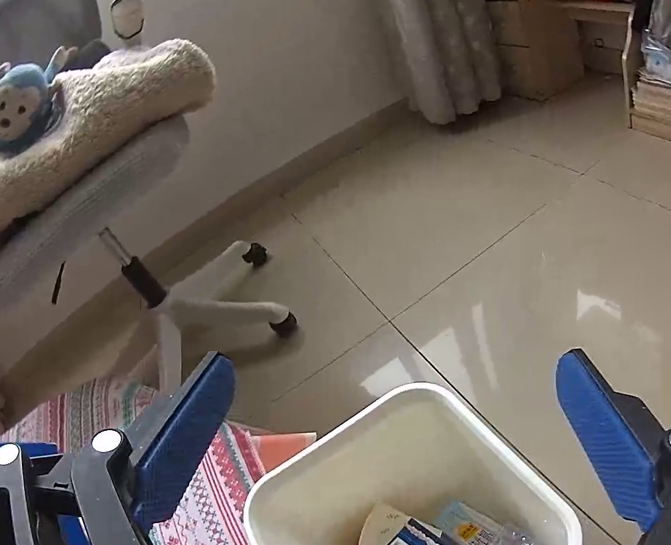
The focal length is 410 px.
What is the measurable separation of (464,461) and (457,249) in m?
0.561

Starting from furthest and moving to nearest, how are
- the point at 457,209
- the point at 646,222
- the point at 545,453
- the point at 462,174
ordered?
the point at 462,174 → the point at 457,209 → the point at 646,222 → the point at 545,453

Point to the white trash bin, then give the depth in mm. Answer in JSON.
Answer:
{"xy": [332, 474], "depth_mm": 354}

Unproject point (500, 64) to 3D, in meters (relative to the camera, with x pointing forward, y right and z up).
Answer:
(1.191, 0.550, 0.717)

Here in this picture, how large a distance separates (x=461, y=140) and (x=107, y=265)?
1.239 m

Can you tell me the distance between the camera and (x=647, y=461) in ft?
0.185

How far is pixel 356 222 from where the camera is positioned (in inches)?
42.40

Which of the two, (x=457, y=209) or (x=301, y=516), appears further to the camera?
(x=457, y=209)

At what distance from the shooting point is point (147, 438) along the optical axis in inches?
3.14

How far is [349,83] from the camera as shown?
1.299m

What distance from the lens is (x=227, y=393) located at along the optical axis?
0.368 ft

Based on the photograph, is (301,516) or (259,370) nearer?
(301,516)

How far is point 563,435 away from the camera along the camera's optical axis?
1.603ft

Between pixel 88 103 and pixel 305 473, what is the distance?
54.4 cm

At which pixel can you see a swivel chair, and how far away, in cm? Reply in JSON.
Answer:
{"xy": [101, 192], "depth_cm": 50.6}

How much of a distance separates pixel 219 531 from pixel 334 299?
2.031ft

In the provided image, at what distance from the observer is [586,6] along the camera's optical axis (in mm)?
892

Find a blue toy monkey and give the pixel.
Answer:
(10, 113)

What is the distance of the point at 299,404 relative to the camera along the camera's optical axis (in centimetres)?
72.9

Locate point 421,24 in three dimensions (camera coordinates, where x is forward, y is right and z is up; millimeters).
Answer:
(1012, 227, 716)
